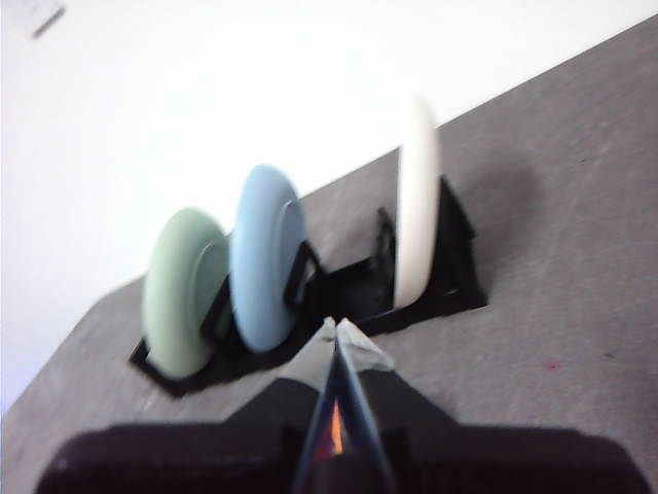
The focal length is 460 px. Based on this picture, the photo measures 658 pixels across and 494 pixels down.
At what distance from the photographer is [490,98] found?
74.0 cm

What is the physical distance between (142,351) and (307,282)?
0.213 meters

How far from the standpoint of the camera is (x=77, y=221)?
964mm

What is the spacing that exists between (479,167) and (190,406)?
0.460 meters

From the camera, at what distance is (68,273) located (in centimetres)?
104.3

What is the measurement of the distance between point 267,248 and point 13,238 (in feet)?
2.825

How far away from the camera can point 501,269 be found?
43.4cm

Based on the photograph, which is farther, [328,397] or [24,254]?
[24,254]

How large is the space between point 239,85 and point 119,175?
31.0 centimetres

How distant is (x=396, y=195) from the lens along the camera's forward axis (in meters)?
0.666

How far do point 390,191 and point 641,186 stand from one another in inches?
13.01

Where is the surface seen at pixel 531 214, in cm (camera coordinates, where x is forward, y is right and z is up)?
(46.9, 19.5, 3.1)

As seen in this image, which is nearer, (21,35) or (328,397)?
(328,397)

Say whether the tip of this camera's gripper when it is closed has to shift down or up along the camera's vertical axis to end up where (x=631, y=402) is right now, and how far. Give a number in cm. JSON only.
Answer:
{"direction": "down", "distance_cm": 7.0}

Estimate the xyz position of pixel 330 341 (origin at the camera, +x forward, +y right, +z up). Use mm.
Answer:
(117, -2, -24)

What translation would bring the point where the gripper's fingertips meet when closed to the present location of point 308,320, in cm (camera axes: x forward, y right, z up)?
(36.1, -3.0, -5.4)

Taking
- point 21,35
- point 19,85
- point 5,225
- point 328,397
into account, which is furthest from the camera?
point 5,225

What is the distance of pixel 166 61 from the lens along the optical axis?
2.498ft

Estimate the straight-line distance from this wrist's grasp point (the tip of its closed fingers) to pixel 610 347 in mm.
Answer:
266

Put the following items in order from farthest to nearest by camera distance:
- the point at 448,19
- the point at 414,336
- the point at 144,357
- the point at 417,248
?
1. the point at 448,19
2. the point at 144,357
3. the point at 414,336
4. the point at 417,248

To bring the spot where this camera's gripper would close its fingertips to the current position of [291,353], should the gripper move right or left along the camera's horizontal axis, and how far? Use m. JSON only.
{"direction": "left", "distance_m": 0.049}

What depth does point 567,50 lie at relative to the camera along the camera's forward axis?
68.9cm

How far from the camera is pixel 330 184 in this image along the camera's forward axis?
0.838 m

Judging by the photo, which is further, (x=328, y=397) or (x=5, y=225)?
(x=5, y=225)

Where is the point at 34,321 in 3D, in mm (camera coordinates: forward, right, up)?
(1131, -736, -185)

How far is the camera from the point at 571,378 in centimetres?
31.7
